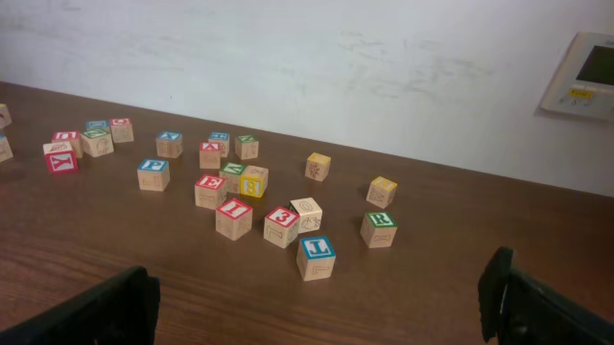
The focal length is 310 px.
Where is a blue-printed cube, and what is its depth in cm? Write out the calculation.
Pixel: (154, 171)
Edge pixels: (153, 159), (153, 190)
Size in pixels = 190 − 159 = 31 px
Real size ≈ 4.1 cm
Depth = focal length × real size / size in pixels = 310 × 4.1 / 31 = 41.0 cm
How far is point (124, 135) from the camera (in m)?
0.510
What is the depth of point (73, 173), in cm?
41.9
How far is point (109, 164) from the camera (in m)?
0.451
